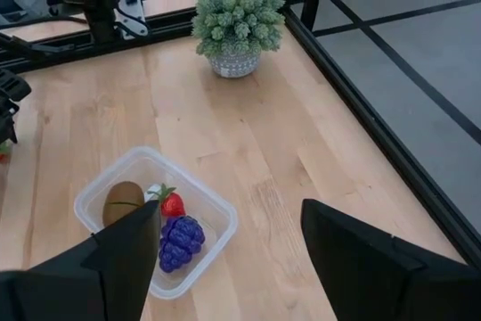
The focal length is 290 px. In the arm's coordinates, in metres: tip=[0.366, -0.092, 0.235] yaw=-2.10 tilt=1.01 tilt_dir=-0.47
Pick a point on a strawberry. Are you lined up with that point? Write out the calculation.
Strawberry: pixel (172, 209)
Where the gripper would land if lowered vertically: (235, 318)
Offset right in the image ≈ -0.069 m
Offset up in the image ≈ 0.114 m
Image right, in the arm's axes = (cos(yaw), sin(yaw)) = (cos(-2.10), sin(-2.10)) = (-0.505, -0.863)
Image up, in the arm's axes = (-sin(yaw), cos(yaw)) = (0.863, -0.505)
Move = offset right × image right + offset up × image up = -0.069 × (-0.505, -0.863) + 0.114 × (0.863, -0.505) = (0.133, 0.002) m
Target = tip + move = (0.366, -0.092) + (0.133, 0.002) = (0.499, -0.090) m
Length of the move = √(0.133² + 0.002²) = 0.133 m
Lined up (within 0.02 m)? 0.133 ≥ 0.02, so no
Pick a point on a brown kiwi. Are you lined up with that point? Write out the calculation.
Brown kiwi: pixel (125, 193)
Where the gripper would land if lowered vertically: (235, 318)
Offset right in the image ≈ -0.123 m
Offset up in the image ≈ 0.126 m
Image right, in the arm's axes = (cos(yaw), sin(yaw)) = (cos(-2.10), sin(-2.10)) = (-0.505, -0.863)
Image up, in the arm's axes = (-sin(yaw), cos(yaw)) = (0.863, -0.505)
Move = offset right × image right + offset up × image up = -0.123 × (-0.505, -0.863) + 0.126 × (0.863, -0.505) = (0.171, 0.043) m
Target = tip + move = (0.366, -0.092) + (0.171, 0.043) = (0.537, -0.049) m
Length of the move = √(0.171² + 0.043²) = 0.176 m
Lined up (within 0.02 m)? 0.176 ≥ 0.02, so no
